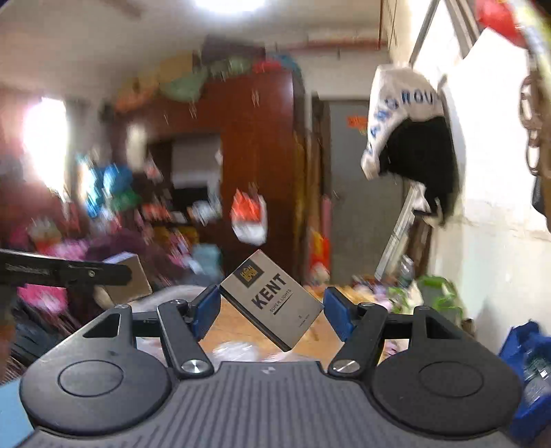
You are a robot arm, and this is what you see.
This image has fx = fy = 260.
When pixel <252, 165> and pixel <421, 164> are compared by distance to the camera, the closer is pixel <421, 164>.
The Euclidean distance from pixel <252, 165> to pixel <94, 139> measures 2.70 m.
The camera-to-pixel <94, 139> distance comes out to 3.07 m.
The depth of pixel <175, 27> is 2.31 m.
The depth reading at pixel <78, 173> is 2.87 m.
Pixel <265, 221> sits 2.49 m from the camera.
